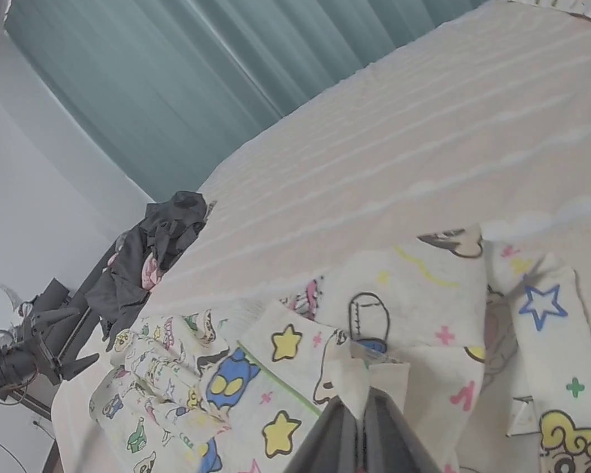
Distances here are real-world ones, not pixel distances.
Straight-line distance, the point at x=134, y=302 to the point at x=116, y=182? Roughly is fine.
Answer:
2.3 m.
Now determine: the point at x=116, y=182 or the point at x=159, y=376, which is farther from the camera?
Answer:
The point at x=116, y=182.
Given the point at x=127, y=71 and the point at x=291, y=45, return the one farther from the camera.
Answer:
The point at x=127, y=71.
